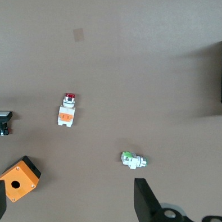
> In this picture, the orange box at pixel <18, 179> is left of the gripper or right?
left
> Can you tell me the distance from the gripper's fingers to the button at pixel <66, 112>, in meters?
0.373
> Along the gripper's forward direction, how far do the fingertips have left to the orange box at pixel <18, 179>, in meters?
0.359
